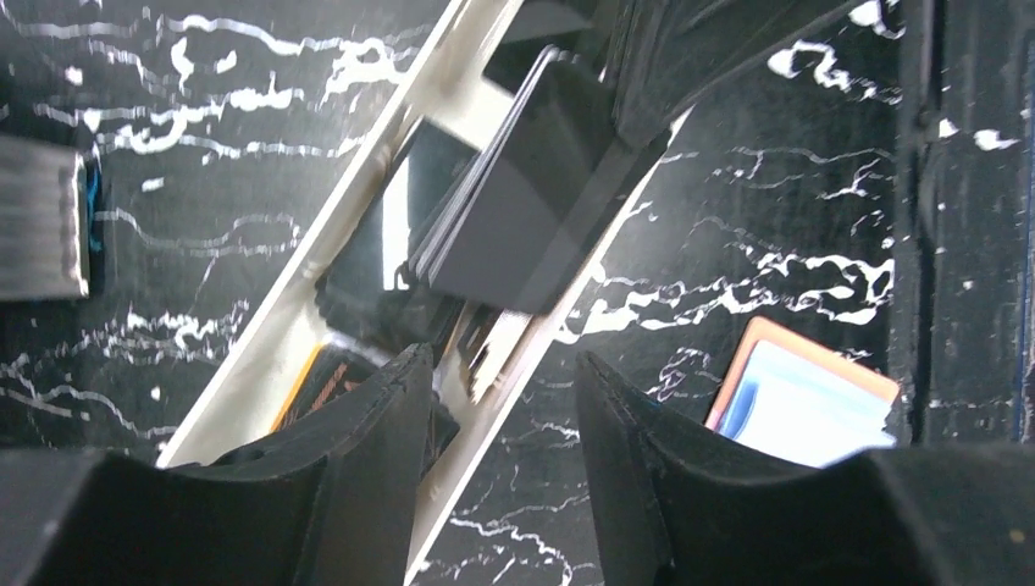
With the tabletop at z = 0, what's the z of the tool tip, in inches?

5.2 inches

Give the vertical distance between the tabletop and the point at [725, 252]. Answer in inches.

0.0 inches

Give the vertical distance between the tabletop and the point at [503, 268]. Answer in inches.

3.7 inches

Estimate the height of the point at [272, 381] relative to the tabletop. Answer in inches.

1.6 inches

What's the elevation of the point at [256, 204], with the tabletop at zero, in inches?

0.0 inches

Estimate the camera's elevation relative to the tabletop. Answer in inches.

11.0 inches

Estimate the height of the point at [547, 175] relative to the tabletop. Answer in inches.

4.3 inches

